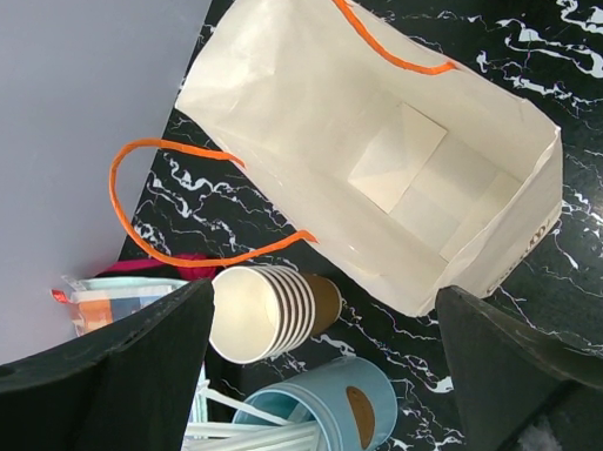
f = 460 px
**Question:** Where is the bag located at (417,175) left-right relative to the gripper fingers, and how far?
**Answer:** Right: 97 mm

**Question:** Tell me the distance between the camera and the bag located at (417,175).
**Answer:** Around 507 mm

